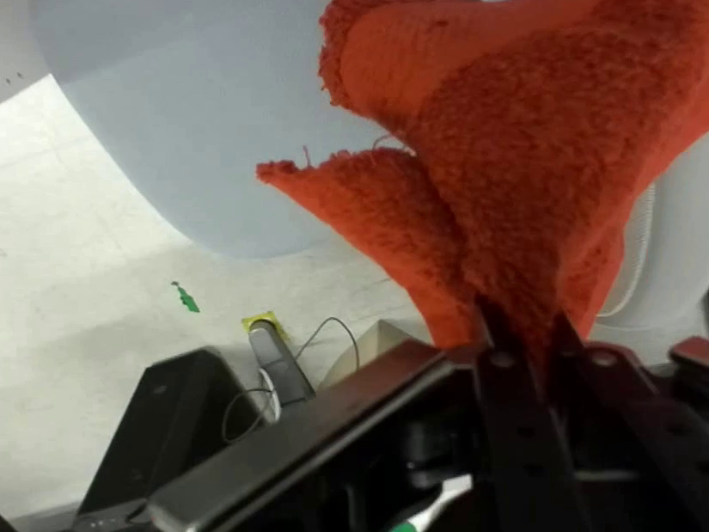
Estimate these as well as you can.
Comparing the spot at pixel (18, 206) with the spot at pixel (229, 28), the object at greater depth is the spot at pixel (18, 206).
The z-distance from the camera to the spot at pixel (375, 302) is 1.50 m.
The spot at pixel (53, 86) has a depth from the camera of 1.29 m.
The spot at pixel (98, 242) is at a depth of 1.48 m.
